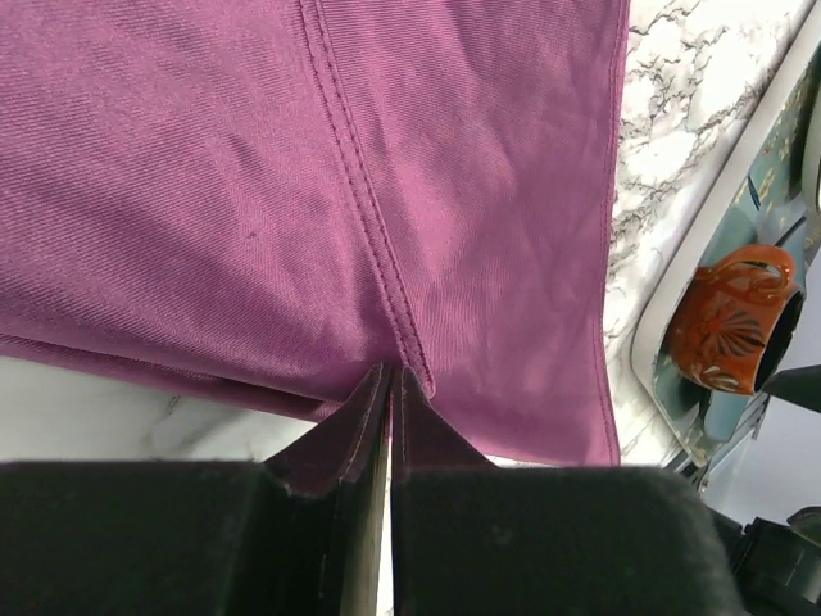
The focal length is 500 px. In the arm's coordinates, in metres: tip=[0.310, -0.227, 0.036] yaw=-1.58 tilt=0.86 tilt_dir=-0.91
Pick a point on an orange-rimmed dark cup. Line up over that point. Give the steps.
Orange-rimmed dark cup: pixel (736, 315)
Where the gripper would land: (365, 362)
Error right in the image ≈ 0.236 m
Error up in the image ≈ -0.037 m (as if seen from straight overhead; perspective puts the point's pixel above the landing spot)
Image right, in the arm's axes = (cos(yaw), sin(yaw)) = (cos(-1.58), sin(-1.58)) = (-0.009, -1.000)
Image up, in the arm's axes = (-sin(yaw), cos(yaw)) = (1.000, -0.009)
Move = error right × image right + error up × image up = 0.236 × (-0.009, -1.000) + (-0.037) × (1.000, -0.009) = (-0.039, -0.236) m
New position = tip + move = (0.310, -0.227) + (-0.039, -0.236) = (0.271, -0.463) m
Length of the move = √((-0.039)² + (-0.236)²) = 0.239 m
Lined up already (within 0.02 m)? 0.239 ≥ 0.02, so no
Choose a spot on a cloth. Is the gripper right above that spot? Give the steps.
Cloth: pixel (266, 198)
Where the gripper would land: (365, 362)
Error right in the image ≈ -0.026 m
Error up in the image ≈ 0.053 m
Image right, in the arm's axes = (cos(yaw), sin(yaw)) = (cos(-1.58), sin(-1.58)) = (-0.009, -1.000)
Image up, in the arm's axes = (-sin(yaw), cos(yaw)) = (1.000, -0.009)
Move = error right × image right + error up × image up = -0.026 × (-0.009, -1.000) + 0.053 × (1.000, -0.009) = (0.053, 0.026) m
New position = tip + move = (0.310, -0.227) + (0.053, 0.026) = (0.363, -0.201) m
Length of the move = √(0.053² + 0.026²) = 0.059 m
Lined up (within 0.02 m)? 0.059 ≥ 0.02, so no
